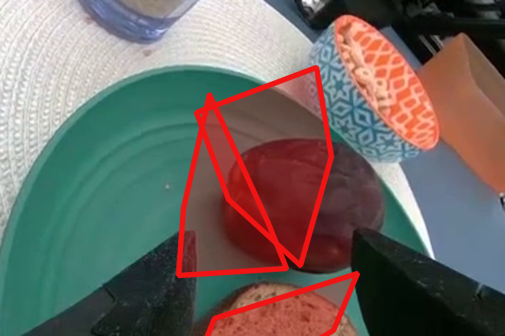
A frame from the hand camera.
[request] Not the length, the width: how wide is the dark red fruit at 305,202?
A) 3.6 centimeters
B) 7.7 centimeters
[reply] B)
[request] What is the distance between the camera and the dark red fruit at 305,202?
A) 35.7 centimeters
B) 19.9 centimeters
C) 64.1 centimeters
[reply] B)
